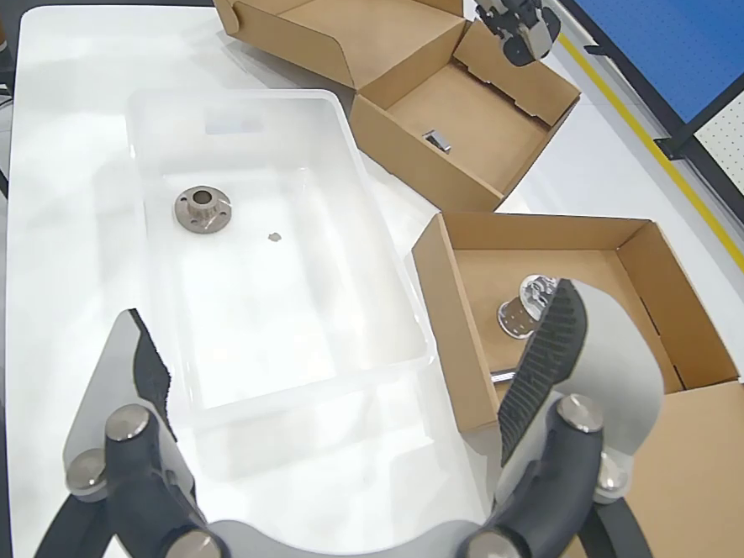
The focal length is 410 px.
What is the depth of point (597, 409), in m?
0.076
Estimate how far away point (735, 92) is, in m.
1.471
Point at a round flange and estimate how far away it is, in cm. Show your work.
Location: (204, 211)
Edge pixels: (174, 209), (231, 209)
Span in the image = 231 - 174 = 57 px
Actual span ≈ 5.3 cm
Depth = focal length * actual span / span in the image = 410 * 5.3 / 57 = 38.1 cm
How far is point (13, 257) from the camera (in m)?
0.331
